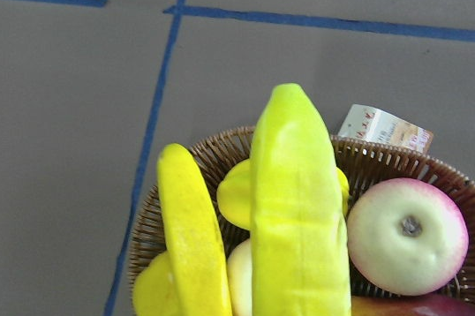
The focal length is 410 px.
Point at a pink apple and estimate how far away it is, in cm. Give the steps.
Position in the image: (407, 230)
Edges: (363, 193), (450, 280)
Span in the image = √((450 − 363)² + (280 − 193)²) = 123 px
True span ≈ 8.0 cm
Distance from the camera = focal length × true span ÷ span in the image = 410 × 8.0 ÷ 123 = 26.7 cm
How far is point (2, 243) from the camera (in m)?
0.45
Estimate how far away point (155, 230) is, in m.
0.36
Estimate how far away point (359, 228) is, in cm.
28.1
